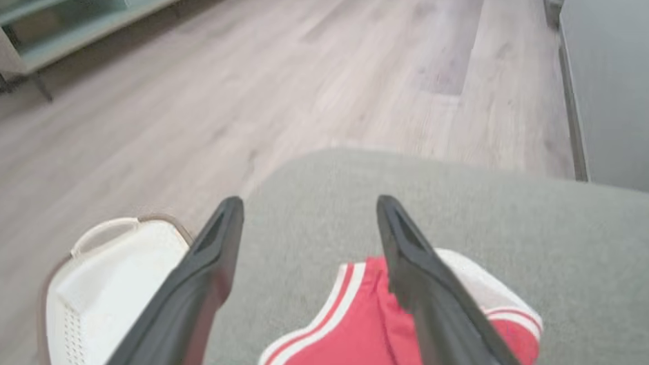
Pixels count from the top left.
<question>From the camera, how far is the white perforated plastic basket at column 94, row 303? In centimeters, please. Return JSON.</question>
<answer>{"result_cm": 56.2}</answer>
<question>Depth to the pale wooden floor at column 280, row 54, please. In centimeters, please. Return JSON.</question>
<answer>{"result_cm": 142.2}</answer>
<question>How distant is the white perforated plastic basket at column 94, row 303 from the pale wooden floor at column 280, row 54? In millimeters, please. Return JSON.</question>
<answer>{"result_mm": 1165}</answer>
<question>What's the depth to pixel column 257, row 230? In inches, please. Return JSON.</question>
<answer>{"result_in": 11.4}</answer>
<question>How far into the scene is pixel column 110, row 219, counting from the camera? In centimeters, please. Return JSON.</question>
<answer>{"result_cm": 81.0}</answer>
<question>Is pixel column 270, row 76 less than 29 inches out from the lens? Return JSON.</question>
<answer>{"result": false}</answer>
